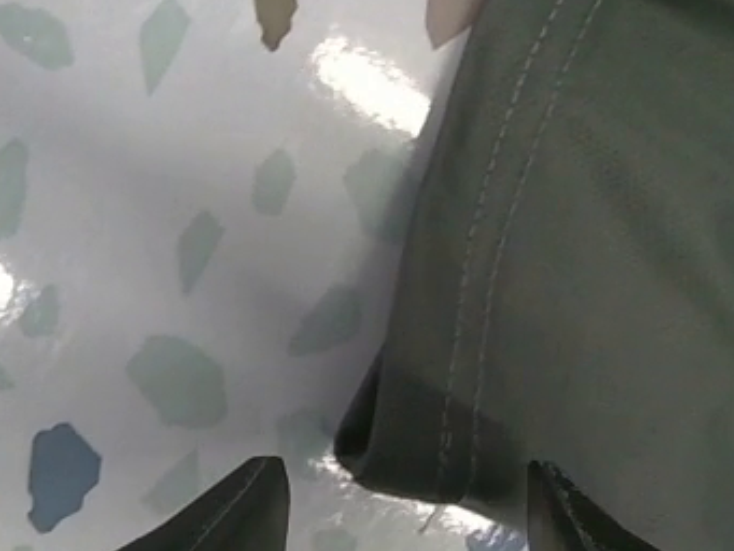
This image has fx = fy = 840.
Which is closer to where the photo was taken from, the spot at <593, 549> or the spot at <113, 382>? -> spot at <593, 549>
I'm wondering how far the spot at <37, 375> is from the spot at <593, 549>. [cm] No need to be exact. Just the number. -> 10
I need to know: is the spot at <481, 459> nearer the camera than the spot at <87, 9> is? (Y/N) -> N
